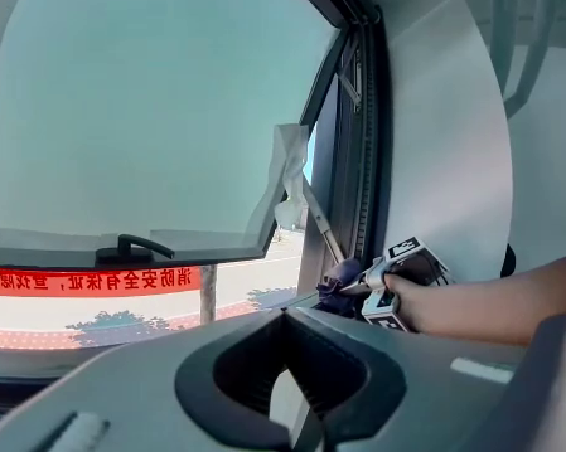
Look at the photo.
Prompt: how far between the spot at pixel <216, 175> and the cloth near <338, 272>
Response: 35.2 cm

Prompt: The spot at pixel <445, 296> is how far from the camera?
Response: 19.2 cm

Prompt: What is the range offset of the spot at pixel <231, 286> behind the cloth near <338, 272>?
Response: 253.9 cm

Prompt: What's the 3D distance the spot at pixel <149, 229> to the spot at pixel <250, 98>?
Response: 37.7 cm

Prompt: Work out whether the spot at pixel <264, 174> or the spot at pixel <250, 98> is the more distant one.
Response: the spot at pixel <264, 174>

Prompt: Work out how far the spot at pixel <149, 229> is from the camera's viewpoint.
Response: 37.4 cm

